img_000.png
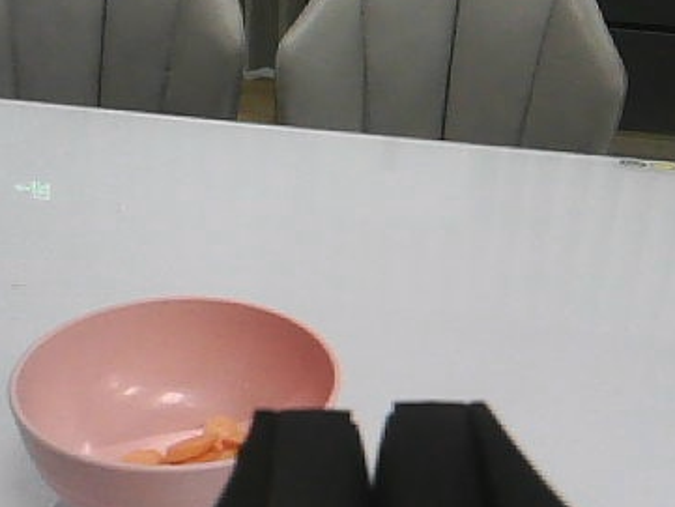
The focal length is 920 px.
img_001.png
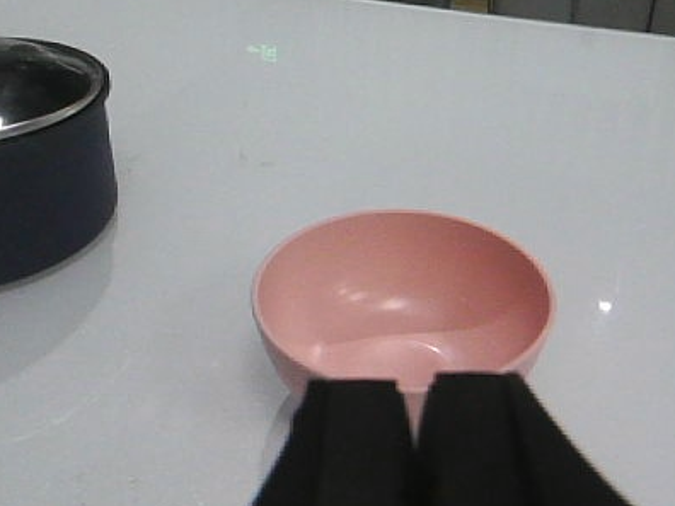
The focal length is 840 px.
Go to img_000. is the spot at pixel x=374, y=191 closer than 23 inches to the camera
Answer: no
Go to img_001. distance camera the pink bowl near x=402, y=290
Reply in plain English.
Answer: That's 17.4 inches.
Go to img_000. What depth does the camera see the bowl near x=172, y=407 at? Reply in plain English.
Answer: About 17.3 inches from the camera.
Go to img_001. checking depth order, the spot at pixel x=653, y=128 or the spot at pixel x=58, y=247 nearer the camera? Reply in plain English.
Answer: The nearer one is the spot at pixel x=58, y=247.
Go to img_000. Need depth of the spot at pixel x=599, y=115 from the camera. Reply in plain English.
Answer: It's about 48.0 inches away.
